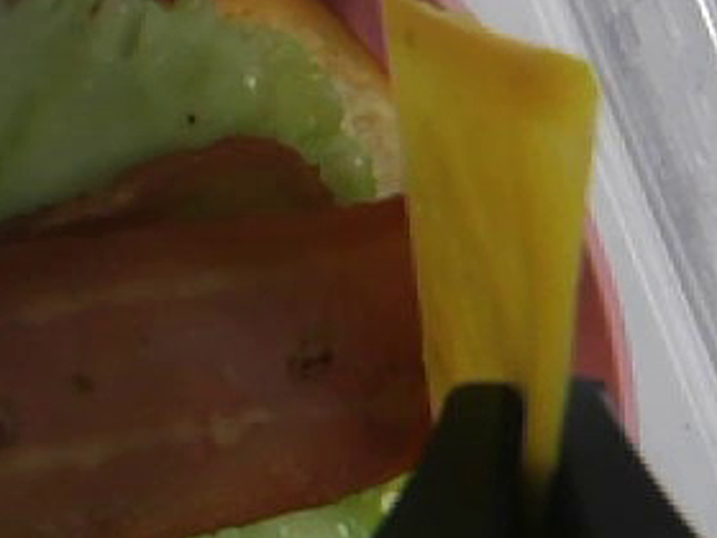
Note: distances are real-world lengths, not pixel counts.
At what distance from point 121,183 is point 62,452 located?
3.5cm

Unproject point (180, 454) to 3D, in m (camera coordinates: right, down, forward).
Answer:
(-0.023, 0.024, 0.175)

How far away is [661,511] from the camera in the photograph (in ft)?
0.303

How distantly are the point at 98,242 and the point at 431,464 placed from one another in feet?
0.272

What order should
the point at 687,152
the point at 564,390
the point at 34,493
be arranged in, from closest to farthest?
the point at 564,390
the point at 34,493
the point at 687,152

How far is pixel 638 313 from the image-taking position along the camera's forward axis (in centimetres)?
25.2

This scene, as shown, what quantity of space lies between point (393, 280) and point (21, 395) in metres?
0.052

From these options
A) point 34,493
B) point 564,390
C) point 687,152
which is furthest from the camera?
point 687,152

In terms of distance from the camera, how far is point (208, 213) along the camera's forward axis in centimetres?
17.9

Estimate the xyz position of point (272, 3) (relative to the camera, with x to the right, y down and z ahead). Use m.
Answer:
(-0.013, -0.040, 0.190)

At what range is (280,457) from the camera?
0.592 ft

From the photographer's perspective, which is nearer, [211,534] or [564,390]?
[564,390]

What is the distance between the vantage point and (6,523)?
0.168 meters

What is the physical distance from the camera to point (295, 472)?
18.2cm

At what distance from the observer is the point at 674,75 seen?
0.827 feet

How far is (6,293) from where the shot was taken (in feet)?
0.548

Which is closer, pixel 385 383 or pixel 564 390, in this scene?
pixel 564 390

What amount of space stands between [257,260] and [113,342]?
0.022m

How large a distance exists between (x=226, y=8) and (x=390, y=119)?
0.030 m

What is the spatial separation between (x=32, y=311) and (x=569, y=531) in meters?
0.096

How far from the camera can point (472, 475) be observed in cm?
9.9

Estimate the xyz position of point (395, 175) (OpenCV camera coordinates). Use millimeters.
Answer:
(6, -14, 196)
